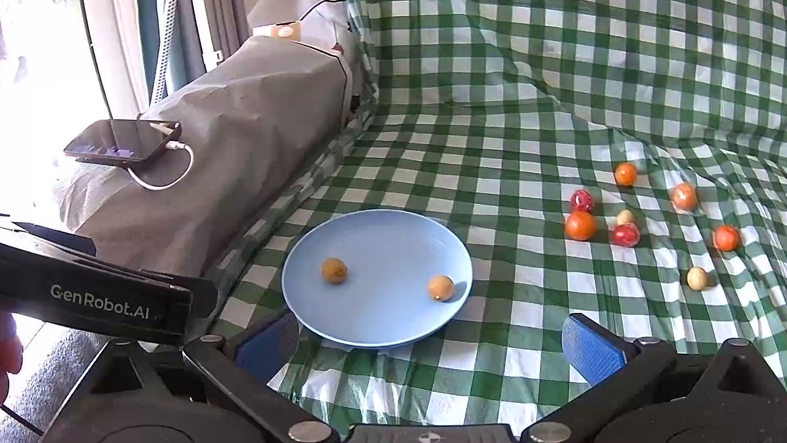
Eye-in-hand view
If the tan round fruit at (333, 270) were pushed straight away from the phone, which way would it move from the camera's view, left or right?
Right.
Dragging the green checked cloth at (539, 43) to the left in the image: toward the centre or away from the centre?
Toward the centre.
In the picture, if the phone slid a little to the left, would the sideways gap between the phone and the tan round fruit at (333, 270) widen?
Yes.
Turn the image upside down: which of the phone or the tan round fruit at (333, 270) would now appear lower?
The phone.
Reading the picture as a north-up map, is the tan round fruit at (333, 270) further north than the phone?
No.
